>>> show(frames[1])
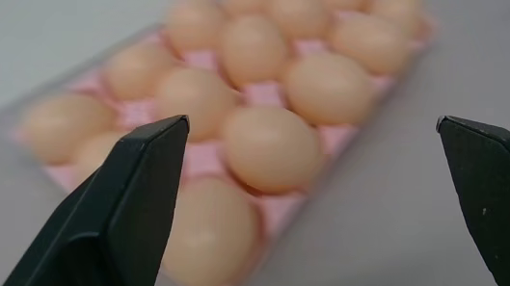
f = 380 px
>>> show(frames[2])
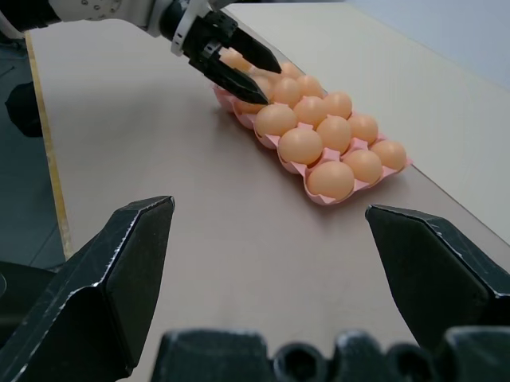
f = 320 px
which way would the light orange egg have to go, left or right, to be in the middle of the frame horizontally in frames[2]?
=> left
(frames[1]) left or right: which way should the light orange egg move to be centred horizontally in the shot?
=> right
